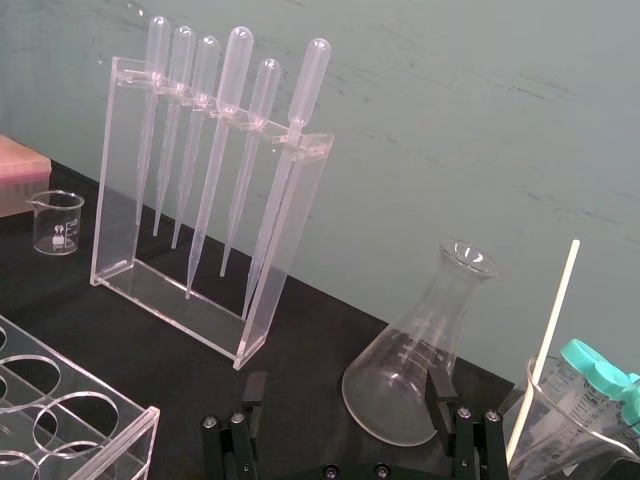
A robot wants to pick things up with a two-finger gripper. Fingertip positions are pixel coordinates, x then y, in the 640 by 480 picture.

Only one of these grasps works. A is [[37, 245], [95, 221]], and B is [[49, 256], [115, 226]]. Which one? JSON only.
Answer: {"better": "A", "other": "slips"}

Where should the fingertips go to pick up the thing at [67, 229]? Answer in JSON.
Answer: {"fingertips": [[13, 226], [94, 230]]}

